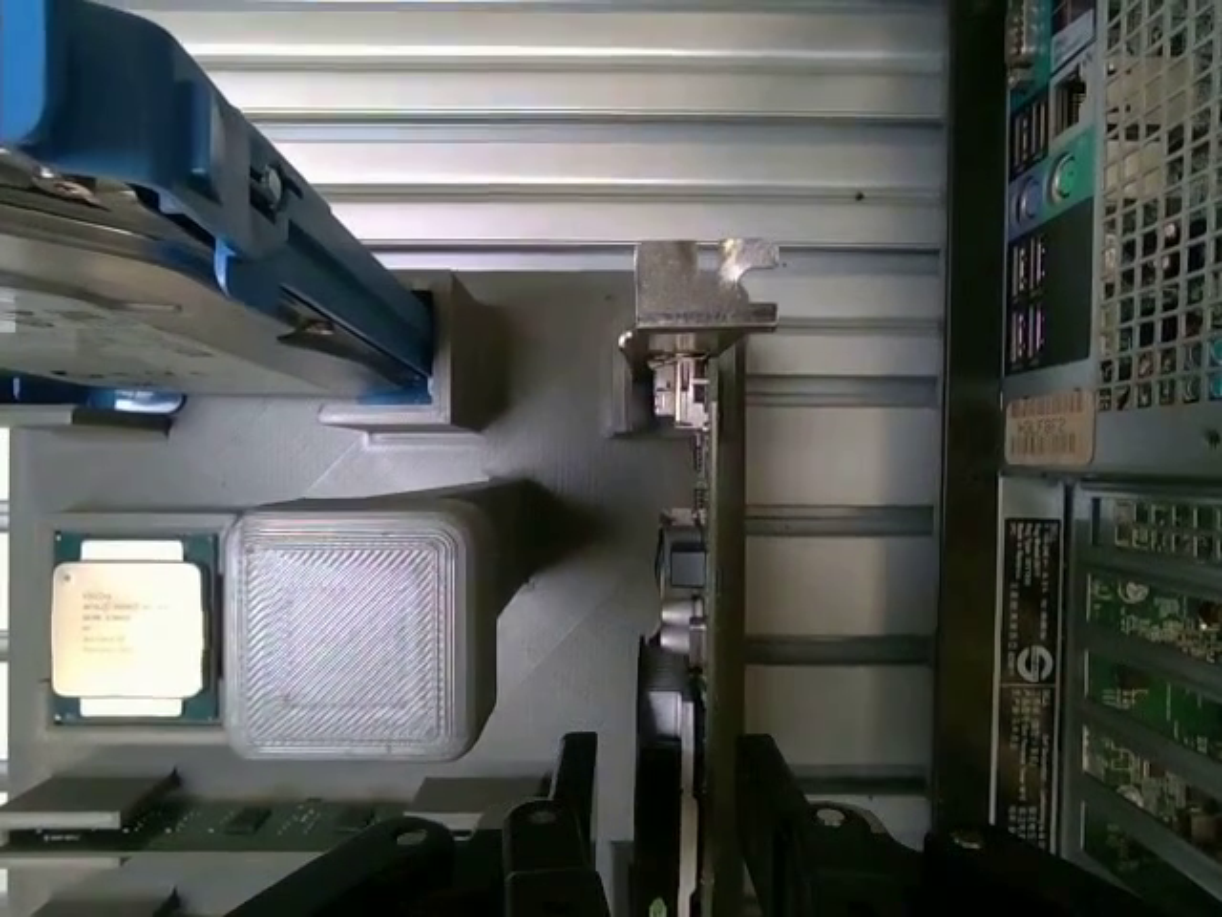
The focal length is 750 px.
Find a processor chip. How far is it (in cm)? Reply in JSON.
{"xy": [125, 619], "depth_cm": 20.3}
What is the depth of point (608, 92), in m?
0.226
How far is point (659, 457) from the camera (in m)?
0.219
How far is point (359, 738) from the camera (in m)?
0.080
